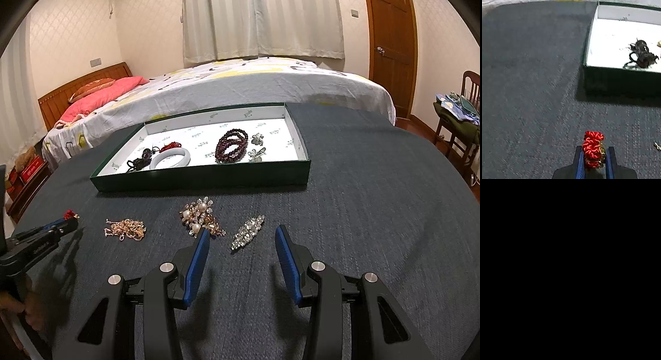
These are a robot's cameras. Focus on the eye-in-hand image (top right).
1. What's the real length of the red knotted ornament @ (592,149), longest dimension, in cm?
2.3 cm
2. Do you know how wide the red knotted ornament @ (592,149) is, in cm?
1.3 cm
